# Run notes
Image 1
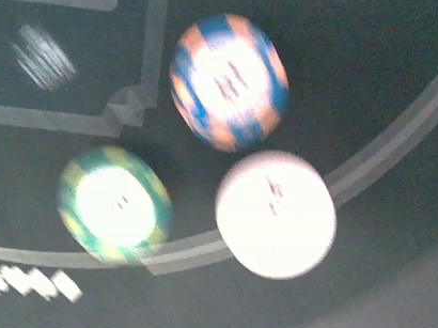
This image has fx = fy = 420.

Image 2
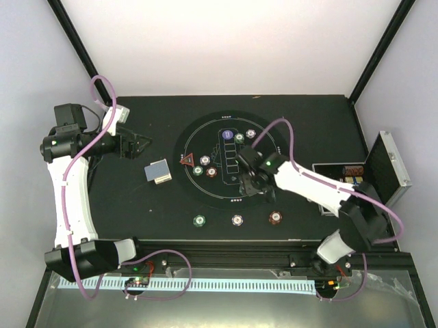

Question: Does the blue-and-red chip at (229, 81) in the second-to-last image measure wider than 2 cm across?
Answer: Yes

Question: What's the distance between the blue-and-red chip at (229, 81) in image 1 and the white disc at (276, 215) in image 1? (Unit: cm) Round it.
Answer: The real-world distance between the blue-and-red chip at (229, 81) in image 1 and the white disc at (276, 215) in image 1 is approximately 6 cm.

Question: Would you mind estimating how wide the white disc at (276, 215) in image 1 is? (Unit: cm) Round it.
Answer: The width of the white disc at (276, 215) in image 1 is 5 cm.

